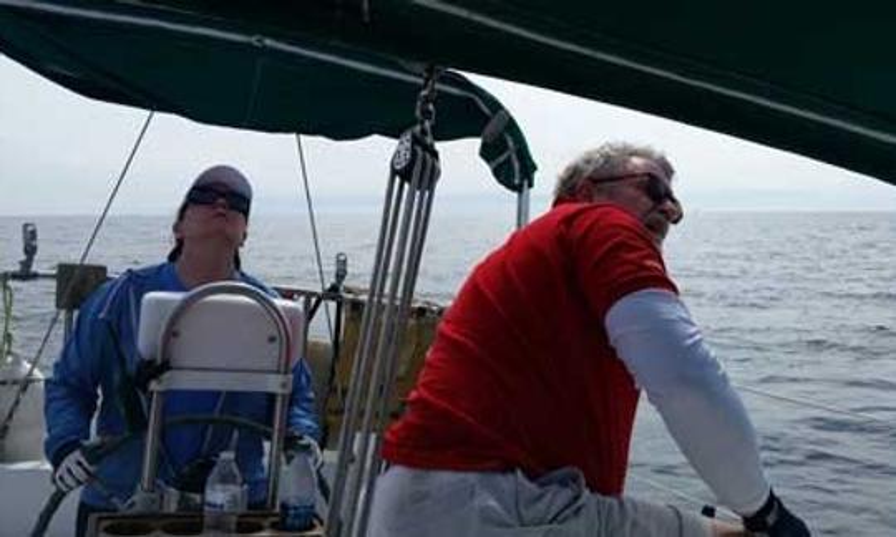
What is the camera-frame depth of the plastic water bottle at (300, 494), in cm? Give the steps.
Edge pixels: (298, 448), (298, 531)
Actual span parallel to the image plane ≈ 16.1 cm
Span in the image = 531 - 448 = 83 px
Focal length ≈ 1120 px
Distance = focal length × actual span / span in the image = 1120 × 16.1 / 83 = 217.3 cm
